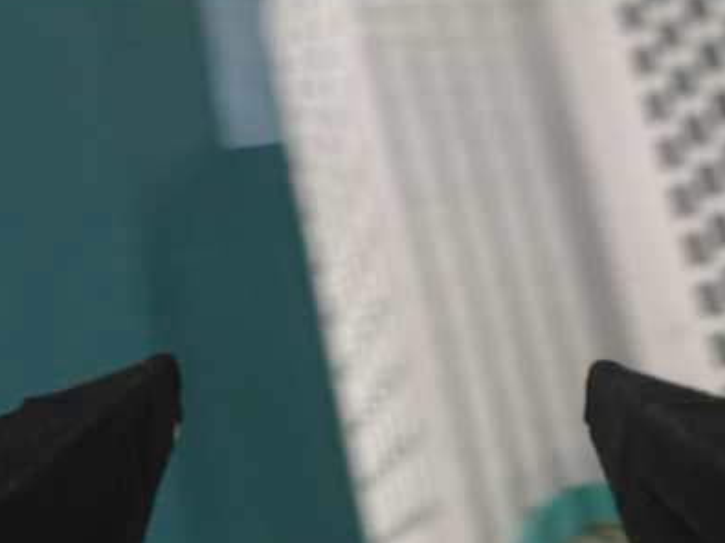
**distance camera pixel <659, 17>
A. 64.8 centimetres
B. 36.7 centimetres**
B

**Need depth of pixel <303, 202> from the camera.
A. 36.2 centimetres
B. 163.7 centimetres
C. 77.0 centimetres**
A

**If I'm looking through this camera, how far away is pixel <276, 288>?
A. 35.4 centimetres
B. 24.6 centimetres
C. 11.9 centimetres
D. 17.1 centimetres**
A

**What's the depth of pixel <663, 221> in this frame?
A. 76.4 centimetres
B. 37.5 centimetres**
B

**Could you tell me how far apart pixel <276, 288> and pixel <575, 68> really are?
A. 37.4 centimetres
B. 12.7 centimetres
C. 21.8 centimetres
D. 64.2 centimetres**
B

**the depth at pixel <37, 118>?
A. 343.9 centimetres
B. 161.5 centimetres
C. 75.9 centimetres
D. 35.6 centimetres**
D

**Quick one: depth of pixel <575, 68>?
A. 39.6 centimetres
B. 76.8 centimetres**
A

